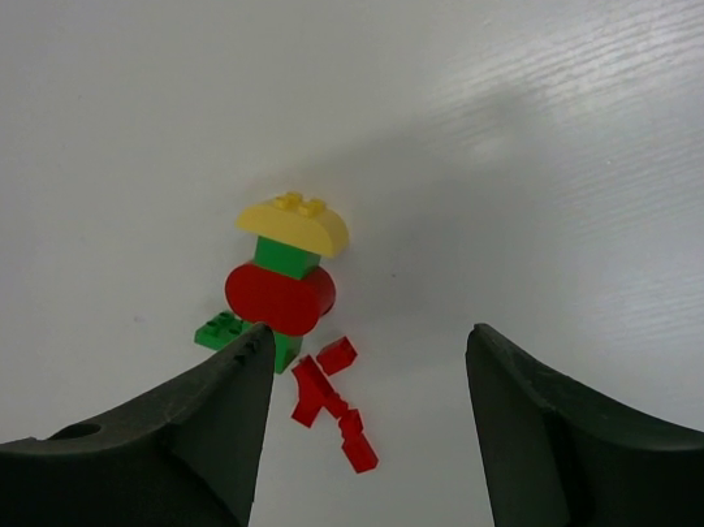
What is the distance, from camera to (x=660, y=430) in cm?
7.1

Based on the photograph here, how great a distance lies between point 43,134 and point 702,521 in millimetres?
418

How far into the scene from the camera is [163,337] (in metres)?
0.384

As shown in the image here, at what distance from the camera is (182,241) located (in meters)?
0.355

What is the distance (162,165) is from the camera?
0.343 meters

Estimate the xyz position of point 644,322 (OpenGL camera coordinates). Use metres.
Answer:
(0.167, -0.034, -0.284)

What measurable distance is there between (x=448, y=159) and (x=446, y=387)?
146mm

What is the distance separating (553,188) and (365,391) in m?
0.179

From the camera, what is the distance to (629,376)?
29.5cm

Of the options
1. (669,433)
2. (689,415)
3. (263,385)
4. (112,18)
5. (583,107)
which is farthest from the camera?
(112,18)

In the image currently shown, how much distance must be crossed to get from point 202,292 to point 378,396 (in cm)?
14.1

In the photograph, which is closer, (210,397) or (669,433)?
(669,433)

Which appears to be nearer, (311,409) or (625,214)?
(625,214)

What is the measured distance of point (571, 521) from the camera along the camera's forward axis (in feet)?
0.233

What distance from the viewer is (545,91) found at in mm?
265

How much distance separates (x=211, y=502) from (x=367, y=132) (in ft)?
0.789

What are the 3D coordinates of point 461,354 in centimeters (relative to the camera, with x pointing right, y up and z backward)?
(6.9, -5.7, -32.1)

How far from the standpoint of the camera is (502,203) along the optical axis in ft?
0.945

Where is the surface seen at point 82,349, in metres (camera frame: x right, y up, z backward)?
(-0.211, -0.067, -0.410)

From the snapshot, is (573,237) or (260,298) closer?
(573,237)

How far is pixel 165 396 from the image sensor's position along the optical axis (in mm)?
93

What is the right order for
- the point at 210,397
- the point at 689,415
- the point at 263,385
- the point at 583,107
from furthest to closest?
the point at 689,415
the point at 583,107
the point at 263,385
the point at 210,397

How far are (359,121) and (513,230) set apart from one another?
109mm
